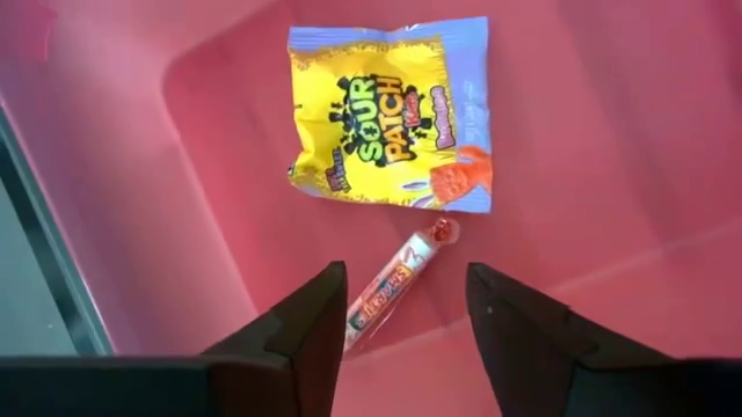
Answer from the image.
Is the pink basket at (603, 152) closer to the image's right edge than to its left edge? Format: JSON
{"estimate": "yes"}
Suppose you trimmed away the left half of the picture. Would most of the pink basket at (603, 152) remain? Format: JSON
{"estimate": "yes"}
